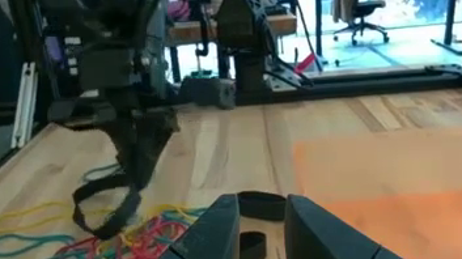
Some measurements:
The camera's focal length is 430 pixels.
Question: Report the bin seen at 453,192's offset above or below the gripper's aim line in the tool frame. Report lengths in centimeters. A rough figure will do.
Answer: down by 14

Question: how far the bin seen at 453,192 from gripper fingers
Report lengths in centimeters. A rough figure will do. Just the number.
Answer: 39

